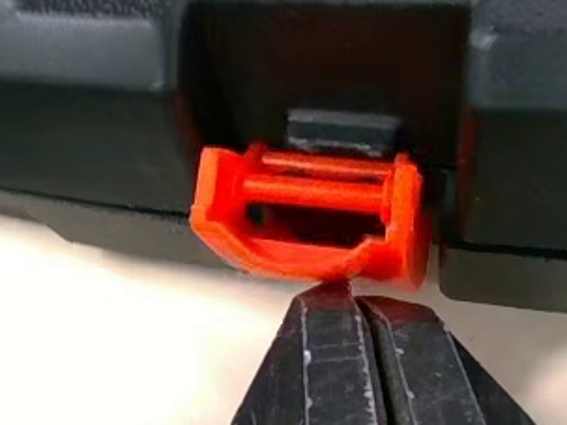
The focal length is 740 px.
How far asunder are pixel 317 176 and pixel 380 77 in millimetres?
14

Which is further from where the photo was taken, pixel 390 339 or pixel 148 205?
pixel 148 205

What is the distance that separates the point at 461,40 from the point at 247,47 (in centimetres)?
2.5

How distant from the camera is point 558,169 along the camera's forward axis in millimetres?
77

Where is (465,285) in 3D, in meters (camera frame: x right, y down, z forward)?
(0.027, 0.011, 0.108)

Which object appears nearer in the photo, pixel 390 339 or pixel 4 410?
pixel 390 339

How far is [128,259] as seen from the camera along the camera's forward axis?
15.1cm

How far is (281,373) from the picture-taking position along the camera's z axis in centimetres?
7.3

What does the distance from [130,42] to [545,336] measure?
8.0 centimetres

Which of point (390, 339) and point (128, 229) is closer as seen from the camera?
point (390, 339)

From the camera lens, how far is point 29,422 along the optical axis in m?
0.139

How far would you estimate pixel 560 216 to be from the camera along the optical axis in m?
0.085

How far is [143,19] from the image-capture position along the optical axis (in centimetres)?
8.8

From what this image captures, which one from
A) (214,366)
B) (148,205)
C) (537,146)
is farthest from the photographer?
(214,366)

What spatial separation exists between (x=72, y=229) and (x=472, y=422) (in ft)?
0.310

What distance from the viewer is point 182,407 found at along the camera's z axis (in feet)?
0.439

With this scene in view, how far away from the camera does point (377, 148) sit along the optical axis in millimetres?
88

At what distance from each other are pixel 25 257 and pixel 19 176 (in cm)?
4.2

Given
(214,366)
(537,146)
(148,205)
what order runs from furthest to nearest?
(214,366), (148,205), (537,146)

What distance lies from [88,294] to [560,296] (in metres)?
0.090

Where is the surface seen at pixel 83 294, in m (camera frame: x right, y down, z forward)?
(-0.040, 0.017, 0.149)

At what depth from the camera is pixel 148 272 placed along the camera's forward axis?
148 millimetres

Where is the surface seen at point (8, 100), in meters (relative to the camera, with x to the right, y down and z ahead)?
(-0.035, -0.014, 0.097)
